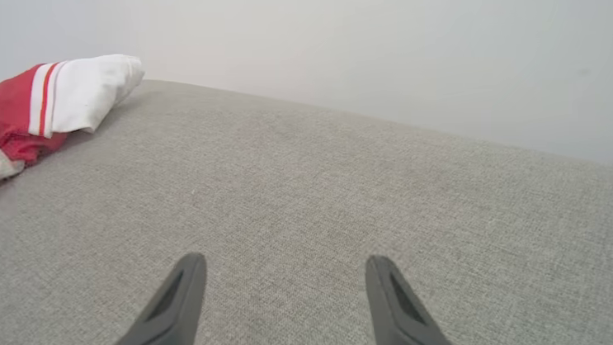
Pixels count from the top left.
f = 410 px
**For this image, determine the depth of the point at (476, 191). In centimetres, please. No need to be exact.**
24

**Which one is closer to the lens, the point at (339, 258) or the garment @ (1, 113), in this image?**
point at (339, 258)

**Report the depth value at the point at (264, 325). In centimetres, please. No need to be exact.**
17

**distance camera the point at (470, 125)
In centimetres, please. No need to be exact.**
50

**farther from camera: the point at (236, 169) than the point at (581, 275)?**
yes

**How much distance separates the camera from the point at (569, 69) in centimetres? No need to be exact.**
42

